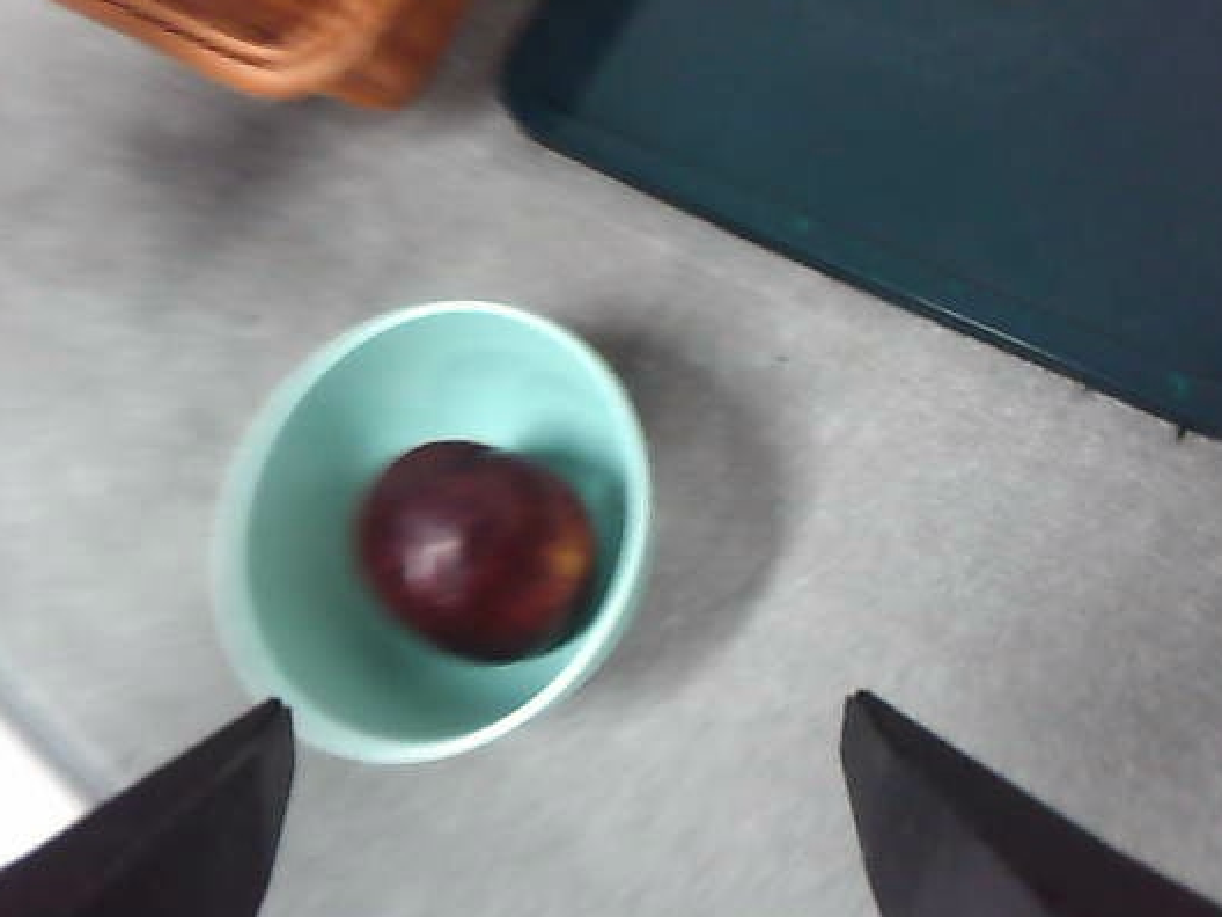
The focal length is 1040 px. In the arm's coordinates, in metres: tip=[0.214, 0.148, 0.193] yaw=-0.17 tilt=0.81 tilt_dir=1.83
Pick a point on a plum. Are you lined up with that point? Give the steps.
Plum: pixel (480, 552)
Going straight down, the gripper lands at: (823, 803)
Error right in the image ≈ -0.069 m
Error up in the image ≈ 0.057 m
Image right, in the arm's axes = (cos(yaw), sin(yaw)) = (cos(-0.17), sin(-0.17)) = (0.986, -0.169)
Image up, in the arm's axes = (-sin(yaw), cos(yaw)) = (0.169, 0.986)
Move = error right × image right + error up × image up = -0.069 × (0.986, -0.169) + 0.057 × (0.169, 0.986) = (-0.058, 0.068) m
Target = tip + move = (0.214, 0.148) + (-0.058, 0.068) = (0.156, 0.216) m
Length of the move = √((-0.058)² + 0.068²) = 0.089 m
Lined up (within 0.02 m)? 0.089 ≥ 0.02, so no
